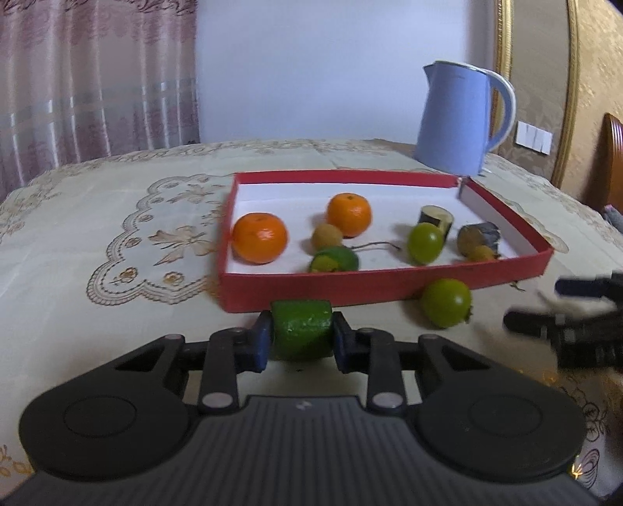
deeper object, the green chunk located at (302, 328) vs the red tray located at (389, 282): The red tray.
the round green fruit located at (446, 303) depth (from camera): 169 mm.
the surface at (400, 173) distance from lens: 351 mm.
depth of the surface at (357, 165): 481 mm.
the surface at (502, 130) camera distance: 455 mm.
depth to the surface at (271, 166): 457 mm.
